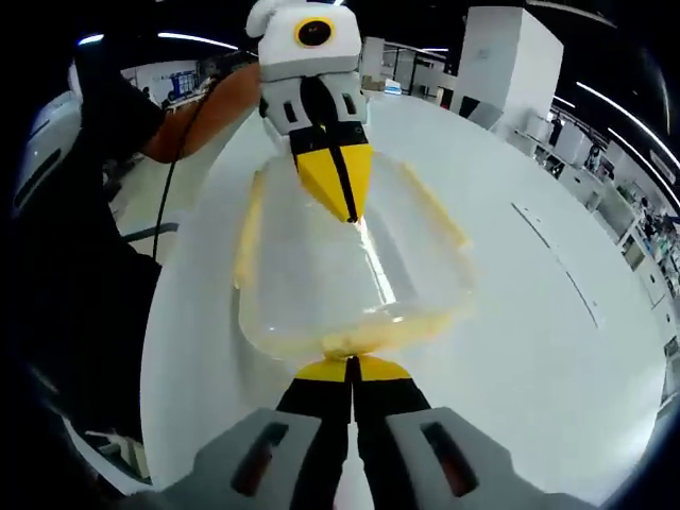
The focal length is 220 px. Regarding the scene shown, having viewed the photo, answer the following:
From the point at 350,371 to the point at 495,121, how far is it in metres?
1.84

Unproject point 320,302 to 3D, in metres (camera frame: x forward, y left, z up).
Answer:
(0.193, 0.027, -0.037)

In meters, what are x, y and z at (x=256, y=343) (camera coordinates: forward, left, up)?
(0.158, 0.075, -0.067)

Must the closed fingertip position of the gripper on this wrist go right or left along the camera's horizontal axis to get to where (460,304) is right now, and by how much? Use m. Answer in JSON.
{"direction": "right", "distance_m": 0.096}

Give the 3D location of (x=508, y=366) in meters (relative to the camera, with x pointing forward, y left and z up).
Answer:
(0.156, -0.148, -0.101)

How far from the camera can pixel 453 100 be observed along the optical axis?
2.61m

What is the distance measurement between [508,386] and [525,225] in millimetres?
302

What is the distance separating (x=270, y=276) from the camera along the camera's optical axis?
205mm

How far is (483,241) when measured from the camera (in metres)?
0.27

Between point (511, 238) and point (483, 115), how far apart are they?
1.70m

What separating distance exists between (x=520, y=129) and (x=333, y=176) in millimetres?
3311

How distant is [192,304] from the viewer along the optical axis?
17.6cm

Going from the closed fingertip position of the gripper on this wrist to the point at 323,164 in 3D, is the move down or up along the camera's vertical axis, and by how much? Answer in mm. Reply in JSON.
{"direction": "up", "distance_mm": 114}

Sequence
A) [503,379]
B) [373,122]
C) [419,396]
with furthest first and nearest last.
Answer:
[373,122] → [503,379] → [419,396]

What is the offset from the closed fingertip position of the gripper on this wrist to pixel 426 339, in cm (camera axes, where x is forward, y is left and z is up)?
(4.8, -5.3, -1.3)

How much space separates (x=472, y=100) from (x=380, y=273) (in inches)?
120.16

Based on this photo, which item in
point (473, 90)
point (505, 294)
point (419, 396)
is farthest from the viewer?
point (473, 90)

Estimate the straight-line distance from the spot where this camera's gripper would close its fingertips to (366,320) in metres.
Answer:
0.06

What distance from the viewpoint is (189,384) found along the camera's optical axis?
4.99 inches

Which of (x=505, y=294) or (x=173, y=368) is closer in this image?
(x=173, y=368)

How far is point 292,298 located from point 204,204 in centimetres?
22.5

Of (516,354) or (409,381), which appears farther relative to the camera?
(516,354)

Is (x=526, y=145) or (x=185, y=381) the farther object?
(x=526, y=145)

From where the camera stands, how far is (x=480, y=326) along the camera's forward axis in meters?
0.18

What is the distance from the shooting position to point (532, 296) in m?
0.21

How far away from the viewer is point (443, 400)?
14.0cm

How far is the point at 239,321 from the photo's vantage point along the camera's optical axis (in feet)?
0.56
